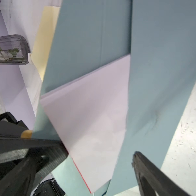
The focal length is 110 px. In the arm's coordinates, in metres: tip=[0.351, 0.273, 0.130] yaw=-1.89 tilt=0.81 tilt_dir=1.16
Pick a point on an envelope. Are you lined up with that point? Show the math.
Envelope: pixel (166, 50)
Where the gripper would land if lowered vertically: (139, 109)
Offset right in the image ≈ 0.026 m
Offset up in the image ≈ 0.080 m
Image right, in the arm's axes = (cos(yaw), sin(yaw)) = (cos(-1.89), sin(-1.89)) = (-0.314, -0.949)
Image up, in the arm's axes = (-sin(yaw), cos(yaw)) = (0.949, -0.314)
Move = offset right × image right + offset up × image up = 0.026 × (-0.314, -0.949) + 0.080 × (0.949, -0.314) = (0.068, -0.050) m
New position = tip + move = (0.351, 0.273) + (0.068, -0.050) = (0.419, 0.223) m
Length of the move = √(0.068² + (-0.050)²) = 0.084 m
Lined up (within 0.02 m)? 0.084 ≥ 0.02, so no
